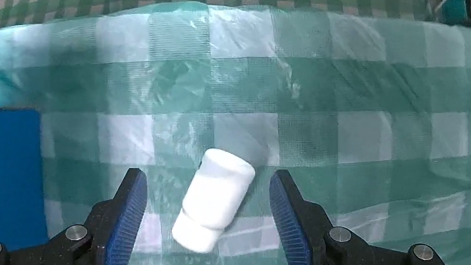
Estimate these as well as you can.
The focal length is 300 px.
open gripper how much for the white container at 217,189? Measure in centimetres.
2.7 cm.
